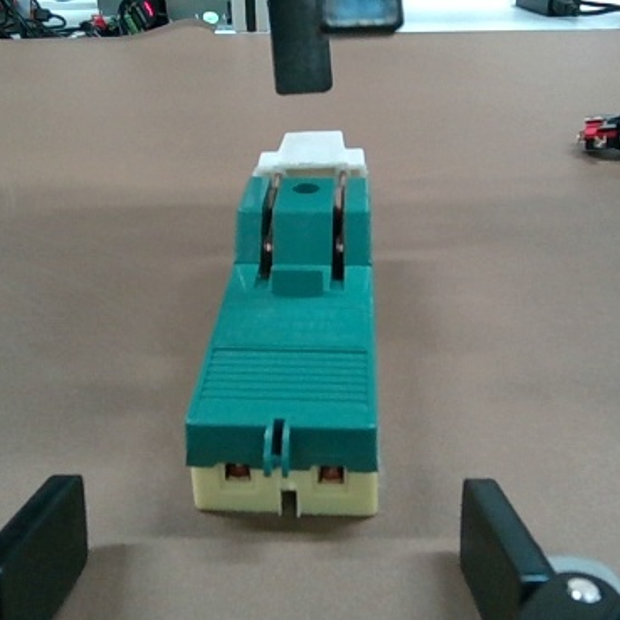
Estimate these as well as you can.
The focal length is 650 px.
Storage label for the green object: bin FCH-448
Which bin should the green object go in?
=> The green object should go in bin FCH-448.
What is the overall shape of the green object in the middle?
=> Long and roughly rectangular
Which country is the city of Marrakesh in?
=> Morocco
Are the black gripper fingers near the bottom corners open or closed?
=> Open
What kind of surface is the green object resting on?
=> A flat brown surface
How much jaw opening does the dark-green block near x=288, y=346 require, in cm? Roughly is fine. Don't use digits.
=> four centimetres
